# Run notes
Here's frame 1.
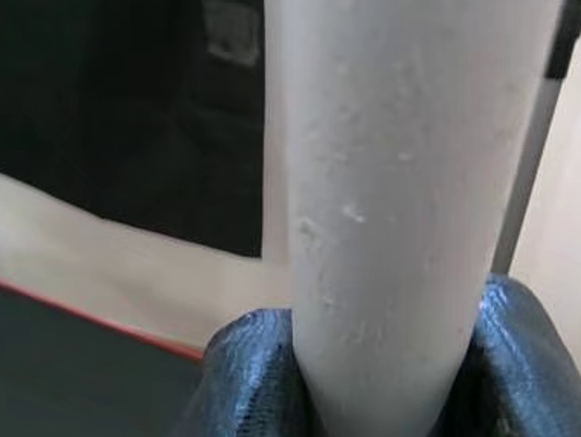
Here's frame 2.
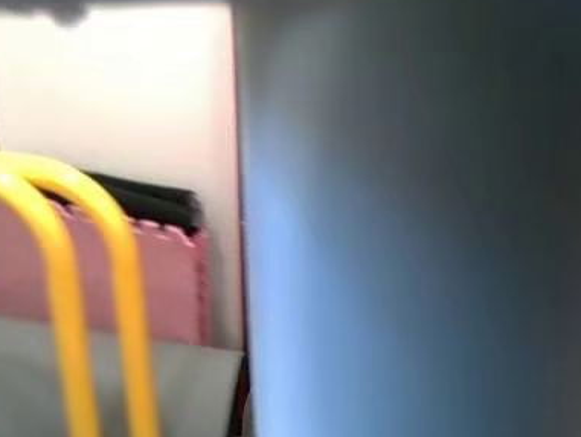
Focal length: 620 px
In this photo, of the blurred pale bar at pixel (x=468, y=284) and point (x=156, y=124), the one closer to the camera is the blurred pale bar at pixel (x=468, y=284).
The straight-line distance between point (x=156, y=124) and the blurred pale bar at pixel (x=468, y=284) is 0.93 m.
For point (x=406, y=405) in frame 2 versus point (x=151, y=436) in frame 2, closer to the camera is point (x=406, y=405) in frame 2.
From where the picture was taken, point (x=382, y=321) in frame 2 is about 0.06 m away.
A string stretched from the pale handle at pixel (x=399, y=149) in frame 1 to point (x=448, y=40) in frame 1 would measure 0.01 m.
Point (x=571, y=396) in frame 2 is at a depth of 0.07 m.
